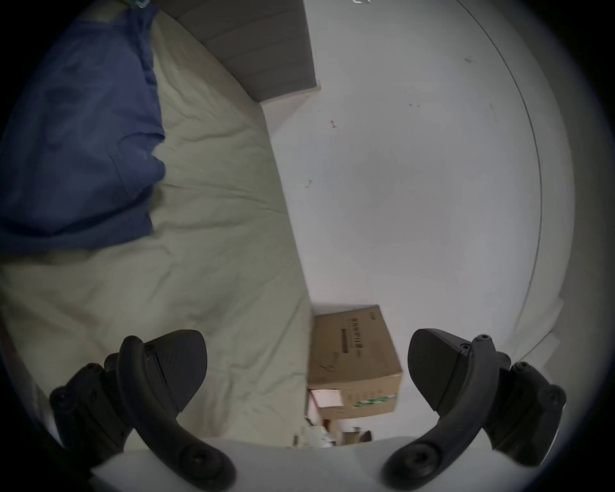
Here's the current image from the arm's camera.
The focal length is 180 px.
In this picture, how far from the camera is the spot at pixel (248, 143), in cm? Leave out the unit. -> 54.9
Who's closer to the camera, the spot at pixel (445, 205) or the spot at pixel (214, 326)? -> spot at pixel (214, 326)
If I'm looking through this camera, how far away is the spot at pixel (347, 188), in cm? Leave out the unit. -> 103.1
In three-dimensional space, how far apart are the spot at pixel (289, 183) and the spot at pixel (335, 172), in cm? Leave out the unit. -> 28.5
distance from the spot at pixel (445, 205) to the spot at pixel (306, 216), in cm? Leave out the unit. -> 94.1
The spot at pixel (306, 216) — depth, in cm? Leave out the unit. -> 110.9
